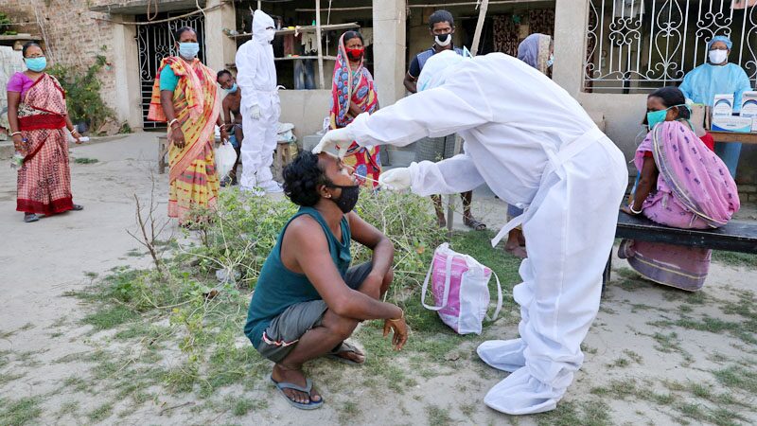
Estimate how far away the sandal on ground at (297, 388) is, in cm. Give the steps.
Edge pixels: (270, 375), (322, 405)
Real size ≈ 26.3 cm
Apparent size = √((322 − 270)² + (405 − 375)²) = 60 px
Focal length ≈ 600 px
Depth = focal length × real size ÷ apparent size = 600 × 26.3 ÷ 60 = 263.0 cm
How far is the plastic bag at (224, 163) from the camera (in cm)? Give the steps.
Edge pixels: (219, 143), (224, 180)
Real size ≈ 38.9 cm
Apparent size = √((224 − 219)² + (180 − 143)²) = 37 px
Depth = focal length × real size ÷ apparent size = 600 × 38.9 ÷ 37 = 630.8 cm
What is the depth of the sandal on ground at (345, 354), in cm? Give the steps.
Edge pixels: (329, 353), (362, 363)
Real size ≈ 17.6 cm
Apparent size = √((362 − 329)² + (363 − 353)²) = 34 px
Depth = focal length × real size ÷ apparent size = 600 × 17.6 ÷ 34 = 310.6 cm
